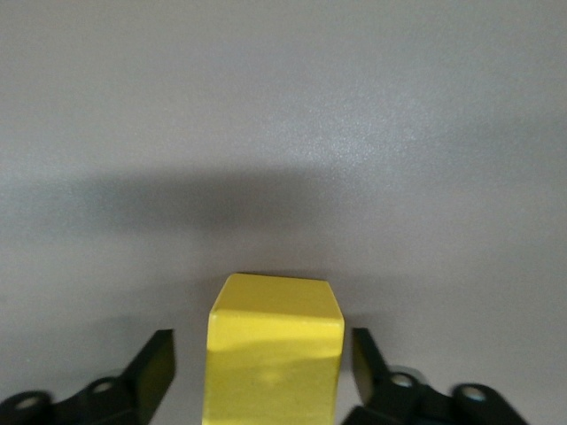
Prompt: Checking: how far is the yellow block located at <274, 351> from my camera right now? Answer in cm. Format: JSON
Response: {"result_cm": 12.5}

